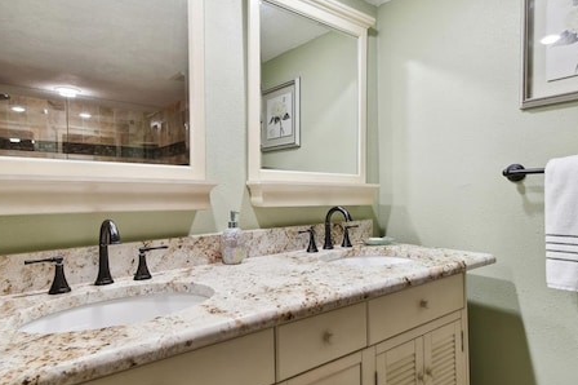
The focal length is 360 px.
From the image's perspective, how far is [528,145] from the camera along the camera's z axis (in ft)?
4.53

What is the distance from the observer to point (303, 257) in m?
1.42

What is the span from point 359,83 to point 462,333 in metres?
1.24

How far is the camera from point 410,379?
1138 millimetres

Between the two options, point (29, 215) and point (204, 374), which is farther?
point (29, 215)

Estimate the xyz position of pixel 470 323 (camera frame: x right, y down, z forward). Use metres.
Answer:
(0.80, 0.58, 1.58)

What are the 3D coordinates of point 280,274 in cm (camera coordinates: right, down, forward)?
(-2, 25, 112)

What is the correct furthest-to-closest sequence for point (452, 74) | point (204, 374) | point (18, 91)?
point (452, 74)
point (18, 91)
point (204, 374)

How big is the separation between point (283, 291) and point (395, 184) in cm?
113

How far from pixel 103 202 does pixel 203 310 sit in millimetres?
553

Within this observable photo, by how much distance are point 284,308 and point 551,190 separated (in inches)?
41.3

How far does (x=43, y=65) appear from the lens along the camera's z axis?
105cm

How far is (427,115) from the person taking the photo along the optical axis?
5.58 ft

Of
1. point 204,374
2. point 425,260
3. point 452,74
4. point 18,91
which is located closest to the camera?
point 204,374

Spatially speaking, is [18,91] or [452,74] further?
[452,74]

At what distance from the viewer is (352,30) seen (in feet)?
5.90

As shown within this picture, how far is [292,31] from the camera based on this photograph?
1596mm

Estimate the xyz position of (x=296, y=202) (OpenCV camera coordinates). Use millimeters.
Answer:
(33, 42, 1567)

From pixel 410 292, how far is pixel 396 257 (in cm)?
36

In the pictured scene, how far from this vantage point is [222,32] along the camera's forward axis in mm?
1399

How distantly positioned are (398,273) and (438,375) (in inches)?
17.9

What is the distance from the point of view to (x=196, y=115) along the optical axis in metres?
1.30

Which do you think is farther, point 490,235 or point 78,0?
point 490,235
